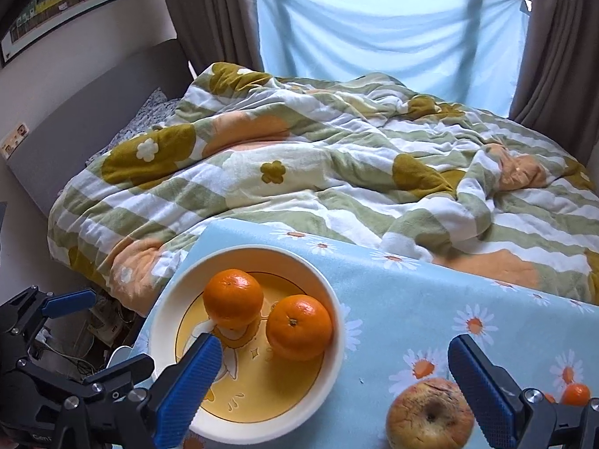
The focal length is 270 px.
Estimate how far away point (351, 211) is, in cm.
58.1
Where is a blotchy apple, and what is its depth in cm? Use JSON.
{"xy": [429, 419], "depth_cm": 17.1}
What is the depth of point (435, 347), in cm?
25.0
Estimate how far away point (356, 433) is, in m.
0.210
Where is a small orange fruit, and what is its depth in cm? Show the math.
Pixel: (298, 329)
Edge pixels: (299, 294), (299, 361)
Size in pixels = 361 - 294 = 67 px
True size ≈ 5.7 cm
Depth = focal length * true size / size in pixels = 270 * 5.7 / 67 = 23.0 cm
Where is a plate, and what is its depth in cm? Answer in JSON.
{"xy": [261, 395], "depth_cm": 22.6}
